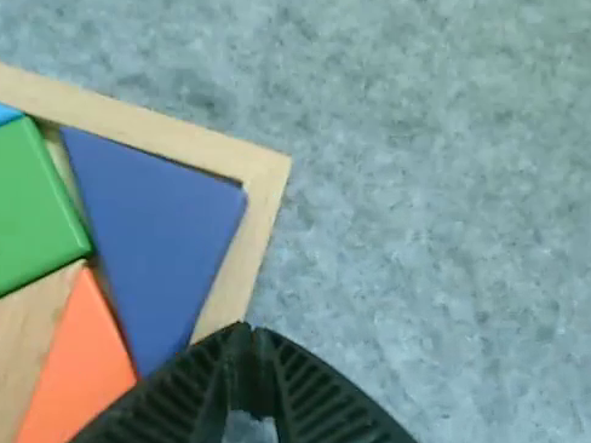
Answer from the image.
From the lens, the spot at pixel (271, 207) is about 5.0 in away.
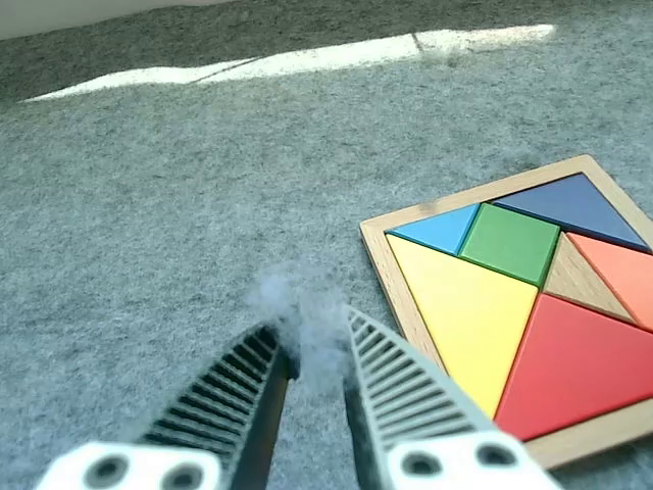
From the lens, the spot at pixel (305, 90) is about 11.8 in away.
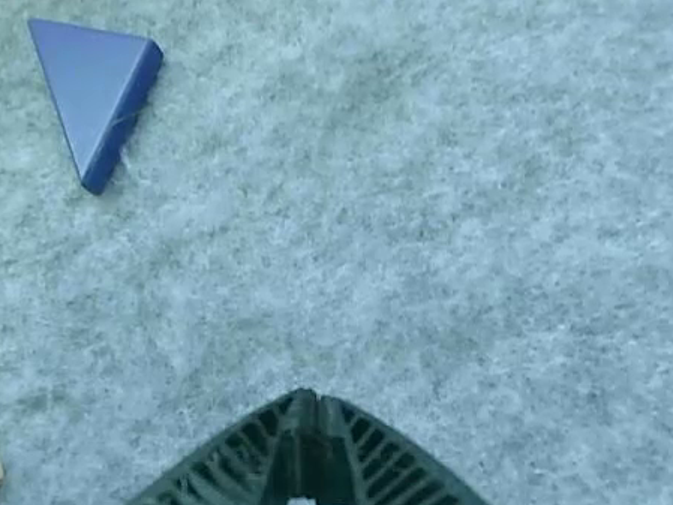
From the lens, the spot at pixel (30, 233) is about 7.7 in away.
